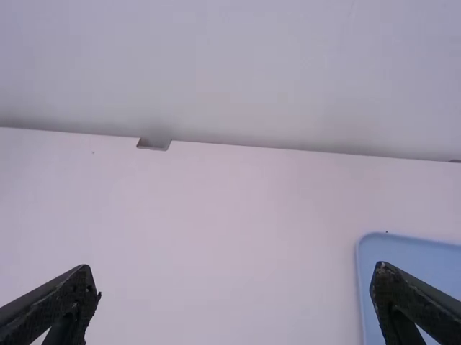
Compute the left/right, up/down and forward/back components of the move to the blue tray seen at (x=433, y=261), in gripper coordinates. Right: 27.2 centimeters, down: 19.8 centimeters, forward: 22.1 centimeters.
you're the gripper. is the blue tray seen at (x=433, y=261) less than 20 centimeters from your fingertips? No.
